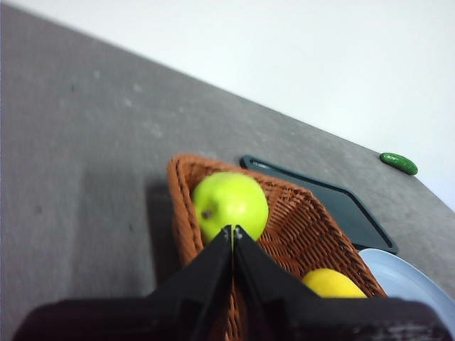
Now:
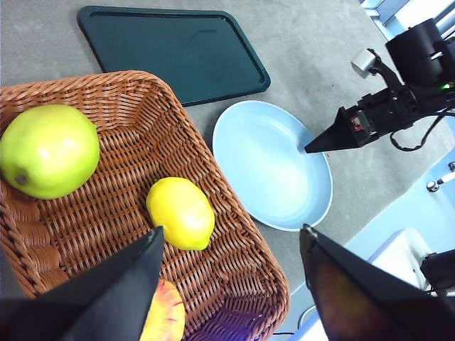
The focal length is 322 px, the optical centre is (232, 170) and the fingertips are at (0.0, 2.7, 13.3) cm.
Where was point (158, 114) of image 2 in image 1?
[306, 224]
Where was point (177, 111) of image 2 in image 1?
[329, 220]
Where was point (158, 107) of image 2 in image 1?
[307, 217]
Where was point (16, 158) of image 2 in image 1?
[214, 191]
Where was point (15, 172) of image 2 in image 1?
[205, 207]
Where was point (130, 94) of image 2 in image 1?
[285, 200]
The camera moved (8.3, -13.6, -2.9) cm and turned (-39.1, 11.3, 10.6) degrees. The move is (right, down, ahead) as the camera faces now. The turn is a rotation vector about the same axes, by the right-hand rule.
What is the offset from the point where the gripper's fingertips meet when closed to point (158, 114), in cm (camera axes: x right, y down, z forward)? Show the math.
Same point in image 1: (306, 224)
Lens distortion: small
With the camera's turn undone = (306, 224) rotated by (39.1, -11.3, -10.6) degrees = (232, -21)
Shift in y = -21 - 114 = -135 px
Pixels from centre = -21 - 170 = -191 px
Depth = (focal length * move down - pixels from centre * move ahead) / shift = (322 * (-13.6) - (-191) * (-2.9)) / (-135) = (-4379.2 - 553.9) / (-135) = -4933.1 / (-135) = 36.5 cm
Right of the camera = (x - centre x) * depth / focal length = (158 - 232) * 36.5 / 322 = -8.4 cm
Down from the camera = (y - centre y) * depth / focal length = (114 - 170) * 36.5 / 322 = -6.3 cm
Offset = (right, down, depth) - fingertips = (-8.4, -6.3, 36.5) - (0.0, 2.7, 13.3) = (-8.4, -9.0, 23.2) cm
Between the fingers? no
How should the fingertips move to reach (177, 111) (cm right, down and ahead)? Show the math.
Same point in image 1: (329, 220)
Lens distortion: small
With the camera's turn undone = (329, 220) rotated by (39.1, -11.3, -10.6) degrees = (256, -31)
Shift in y = -31 - 111 = -142 px
Pixels from centre = -31 - 170 = -201 px
Depth = (focal length * move down - pixels from centre * move ahead) / shift = (322 * (-13.6) - (-201) * (-2.9)) / (-142) = (-4379.2 - 582.9) / (-142) = -4962.1 / (-142) = 34.9 cm
Right of the camera = (x - centre x) * depth / focal length = (177 - 232) * 34.9 / 322 = -6.0 cm
Down from the camera = (y - centre y) * depth / focal length = (111 - 170) * 34.9 / 322 = -6.4 cm
Offset = (right, down, depth) - fingertips = (-6.0, -6.4, 34.9) - (0.0, 2.7, 13.3) = (-6.0, -9.1, 21.6) cm
Between the fingers? no
